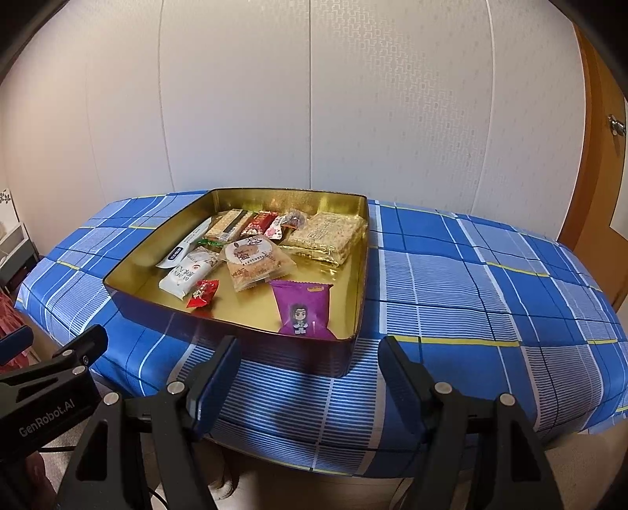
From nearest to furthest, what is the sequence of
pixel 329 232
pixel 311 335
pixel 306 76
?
pixel 311 335, pixel 329 232, pixel 306 76

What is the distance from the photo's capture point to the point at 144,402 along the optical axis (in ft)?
0.202

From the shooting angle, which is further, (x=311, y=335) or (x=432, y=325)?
(x=432, y=325)

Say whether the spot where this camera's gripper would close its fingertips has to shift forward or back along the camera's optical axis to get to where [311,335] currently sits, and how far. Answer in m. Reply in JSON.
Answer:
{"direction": "forward", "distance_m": 0.056}

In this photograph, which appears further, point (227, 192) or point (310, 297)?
point (227, 192)

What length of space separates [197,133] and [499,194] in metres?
0.749

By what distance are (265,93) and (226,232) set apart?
1.081ft

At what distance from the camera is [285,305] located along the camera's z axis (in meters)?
0.200

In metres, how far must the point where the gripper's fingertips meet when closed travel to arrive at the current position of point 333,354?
0.036

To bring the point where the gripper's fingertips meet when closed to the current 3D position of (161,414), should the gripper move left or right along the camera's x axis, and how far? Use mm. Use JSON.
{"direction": "left", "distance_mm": 47}

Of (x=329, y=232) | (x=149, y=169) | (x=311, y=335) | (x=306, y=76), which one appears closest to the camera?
(x=311, y=335)

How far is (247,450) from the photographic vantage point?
0.516 feet

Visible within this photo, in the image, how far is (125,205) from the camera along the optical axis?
1.751 ft

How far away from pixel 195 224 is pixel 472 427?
41.8cm

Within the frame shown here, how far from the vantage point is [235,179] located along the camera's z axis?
53.5 centimetres

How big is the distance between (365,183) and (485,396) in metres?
0.463

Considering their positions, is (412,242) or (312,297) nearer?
(312,297)

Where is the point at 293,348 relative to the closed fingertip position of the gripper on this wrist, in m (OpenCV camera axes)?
(-0.013, 0.016, 0.031)

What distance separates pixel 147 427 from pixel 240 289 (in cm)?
19.0

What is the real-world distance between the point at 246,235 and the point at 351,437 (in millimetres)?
291

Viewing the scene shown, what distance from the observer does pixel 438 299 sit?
24.6 cm

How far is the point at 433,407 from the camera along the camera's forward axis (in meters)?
0.063

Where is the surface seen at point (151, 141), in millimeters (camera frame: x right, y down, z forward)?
(-436, -363, 484)

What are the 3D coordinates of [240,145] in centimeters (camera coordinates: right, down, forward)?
(-16.0, -29.3, 48.1)

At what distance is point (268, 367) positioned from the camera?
0.620 feet

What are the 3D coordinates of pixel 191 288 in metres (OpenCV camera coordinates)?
(-0.141, 0.018, 0.263)

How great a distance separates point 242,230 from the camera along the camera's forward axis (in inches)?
13.75
